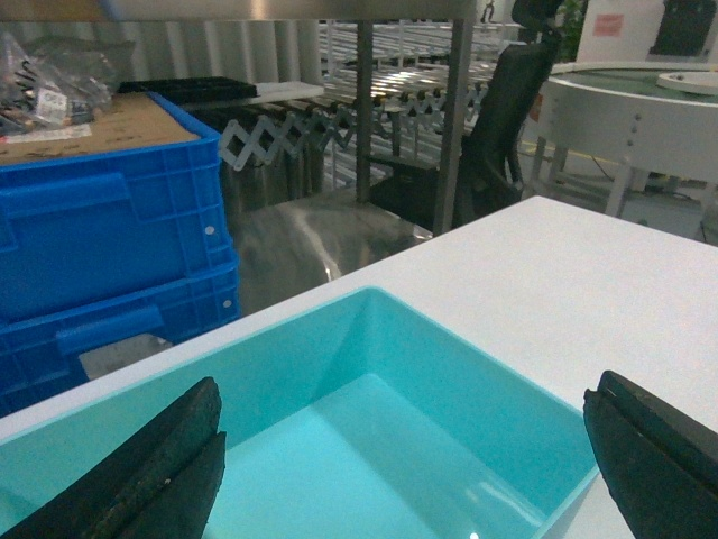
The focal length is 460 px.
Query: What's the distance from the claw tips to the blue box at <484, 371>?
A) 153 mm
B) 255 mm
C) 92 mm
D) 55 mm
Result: B)
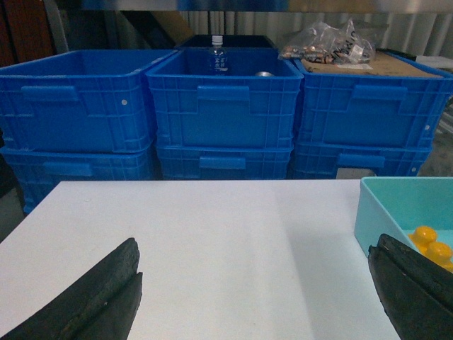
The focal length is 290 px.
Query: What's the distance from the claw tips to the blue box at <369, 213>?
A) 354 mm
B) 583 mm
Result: A)
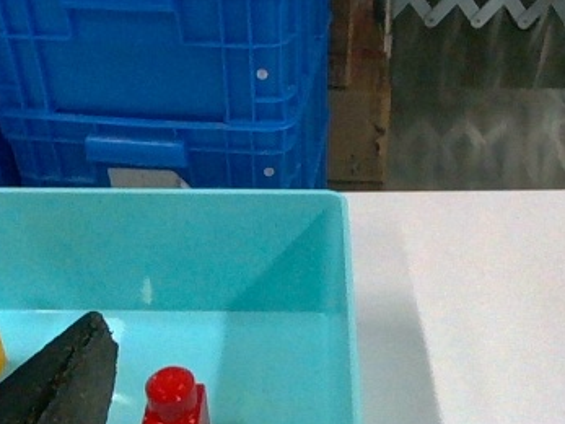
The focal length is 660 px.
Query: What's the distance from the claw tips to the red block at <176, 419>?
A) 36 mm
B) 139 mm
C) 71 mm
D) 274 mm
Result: D)
